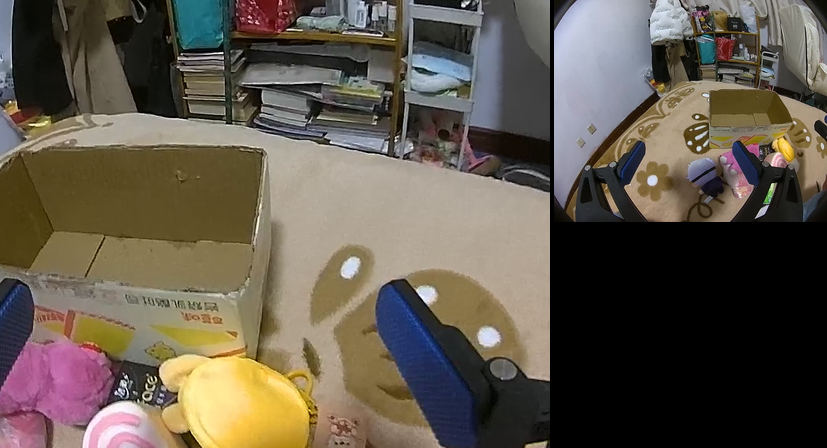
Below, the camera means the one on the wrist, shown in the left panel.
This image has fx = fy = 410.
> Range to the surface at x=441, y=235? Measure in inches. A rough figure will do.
16 inches.
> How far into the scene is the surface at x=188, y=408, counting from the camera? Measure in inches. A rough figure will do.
9 inches.
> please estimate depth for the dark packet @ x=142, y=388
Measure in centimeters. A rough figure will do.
26 centimeters.
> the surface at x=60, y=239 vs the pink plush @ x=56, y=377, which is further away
The surface at x=60, y=239.
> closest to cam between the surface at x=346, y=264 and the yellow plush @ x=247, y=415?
The yellow plush @ x=247, y=415.
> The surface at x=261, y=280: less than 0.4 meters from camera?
Yep.
